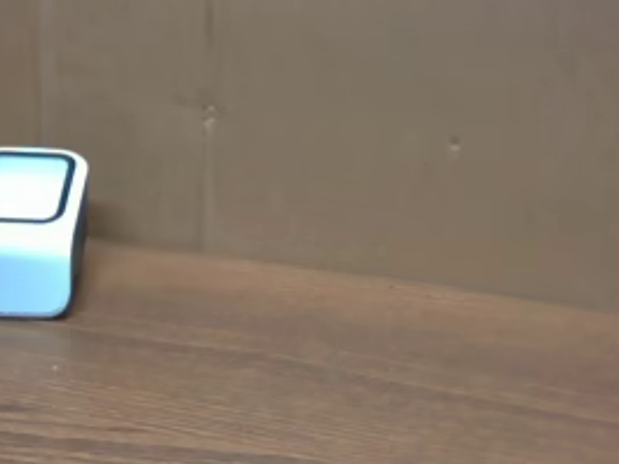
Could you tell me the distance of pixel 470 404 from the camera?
0.475m

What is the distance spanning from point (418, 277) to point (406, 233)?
40 millimetres

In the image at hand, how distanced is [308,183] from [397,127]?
0.271ft

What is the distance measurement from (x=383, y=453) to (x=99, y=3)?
0.403m

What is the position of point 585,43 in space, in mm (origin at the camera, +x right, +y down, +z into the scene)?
(189, -130, 558)

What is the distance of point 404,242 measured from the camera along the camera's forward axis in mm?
626

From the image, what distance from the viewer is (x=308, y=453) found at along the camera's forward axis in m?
0.410

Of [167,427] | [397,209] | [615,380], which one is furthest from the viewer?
[397,209]

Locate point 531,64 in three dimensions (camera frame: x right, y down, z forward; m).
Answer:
(0.155, -0.118, 0.567)

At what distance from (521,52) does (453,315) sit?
19.6 centimetres

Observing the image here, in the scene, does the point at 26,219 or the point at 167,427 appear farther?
the point at 26,219

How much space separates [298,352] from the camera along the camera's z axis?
511mm

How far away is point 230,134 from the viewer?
0.614 meters

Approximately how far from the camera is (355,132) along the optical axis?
0.600 metres

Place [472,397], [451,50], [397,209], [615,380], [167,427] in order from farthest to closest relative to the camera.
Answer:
[397,209], [451,50], [615,380], [472,397], [167,427]

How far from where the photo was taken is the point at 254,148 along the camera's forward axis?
0.615m

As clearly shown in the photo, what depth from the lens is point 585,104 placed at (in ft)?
1.873

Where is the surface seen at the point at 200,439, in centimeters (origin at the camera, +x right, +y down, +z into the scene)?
(-6.0, 11.4, 41.0)

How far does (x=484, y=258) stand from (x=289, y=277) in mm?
155

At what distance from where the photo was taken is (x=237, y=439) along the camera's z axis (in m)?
0.414

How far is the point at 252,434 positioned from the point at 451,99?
299 millimetres

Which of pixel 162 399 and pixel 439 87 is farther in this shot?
pixel 439 87

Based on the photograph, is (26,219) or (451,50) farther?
(451,50)
